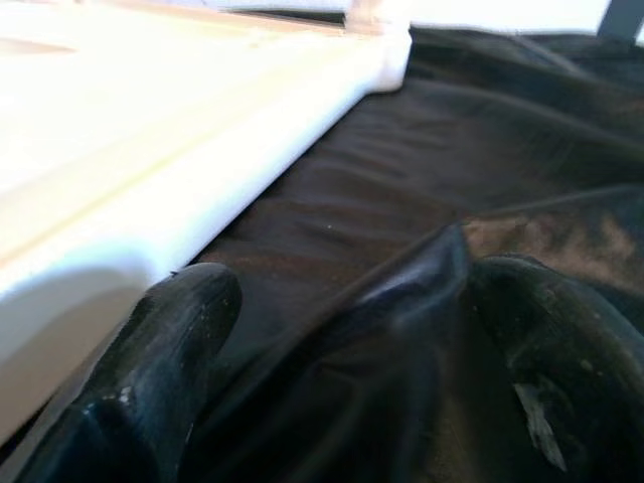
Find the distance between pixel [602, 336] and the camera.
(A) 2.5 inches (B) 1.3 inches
A
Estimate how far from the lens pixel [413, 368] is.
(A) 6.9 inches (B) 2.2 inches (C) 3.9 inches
C
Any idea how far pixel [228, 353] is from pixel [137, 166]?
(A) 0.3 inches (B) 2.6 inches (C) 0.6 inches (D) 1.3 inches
B
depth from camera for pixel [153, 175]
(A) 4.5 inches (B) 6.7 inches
A
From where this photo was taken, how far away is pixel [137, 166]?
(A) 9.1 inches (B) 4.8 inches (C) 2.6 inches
B
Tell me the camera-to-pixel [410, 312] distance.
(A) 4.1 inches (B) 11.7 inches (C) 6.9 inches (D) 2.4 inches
A
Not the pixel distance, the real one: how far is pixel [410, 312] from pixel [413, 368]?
0.5 inches
